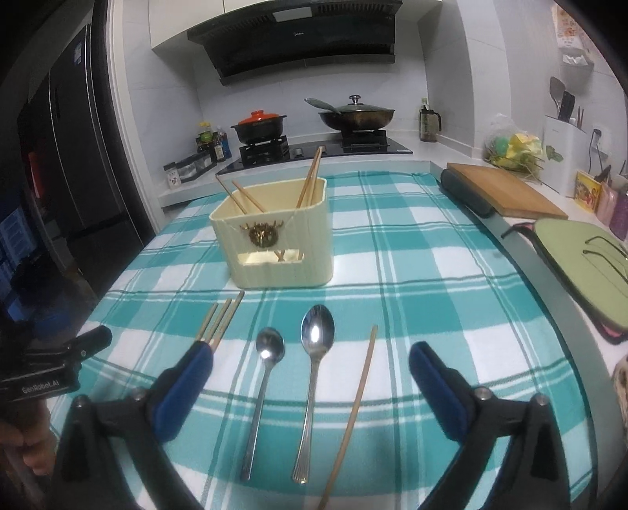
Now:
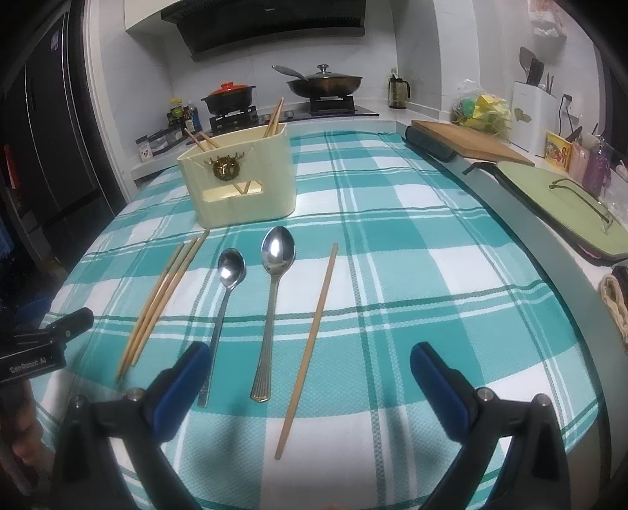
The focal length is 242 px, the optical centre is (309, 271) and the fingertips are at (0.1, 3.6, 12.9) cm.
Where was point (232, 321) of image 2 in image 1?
[272, 404]
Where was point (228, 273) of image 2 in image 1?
[267, 353]
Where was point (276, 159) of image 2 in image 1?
[315, 228]
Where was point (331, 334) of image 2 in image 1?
[367, 425]
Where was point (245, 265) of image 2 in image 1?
[284, 344]
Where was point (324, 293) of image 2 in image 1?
[363, 382]
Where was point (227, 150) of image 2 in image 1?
[265, 217]
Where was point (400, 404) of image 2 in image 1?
[420, 487]
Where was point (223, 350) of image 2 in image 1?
[264, 433]
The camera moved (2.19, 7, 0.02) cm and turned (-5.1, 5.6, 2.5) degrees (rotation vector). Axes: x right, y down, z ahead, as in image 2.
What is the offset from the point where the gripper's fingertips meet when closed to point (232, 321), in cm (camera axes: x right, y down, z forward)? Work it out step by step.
Same point in image 1: (272, 404)
Lens distortion: too large to triangulate
Depth ≈ 22.6 cm
Right of the camera ≈ -7.6 cm
Down from the camera ≈ 4.9 cm
From the fingertips = (right, down, depth) - fingertips = (-7.6, 4.9, 22.6) - (0.1, 3.6, 12.9) = (-7.7, 1.3, 9.7) cm
Between the fingers? no
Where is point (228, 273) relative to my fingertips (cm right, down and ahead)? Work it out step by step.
Same point in image 1: (267, 353)
Lens distortion: too large to triangulate
Depth ≈ 26.0 cm
Right of the camera ≈ -9.1 cm
Down from the camera ≈ 0.2 cm
From the fingertips = (right, down, depth) - fingertips = (-9.1, 0.2, 26.0) - (0.1, 3.6, 12.9) = (-9.2, -3.4, 13.1) cm
Between the fingers? no
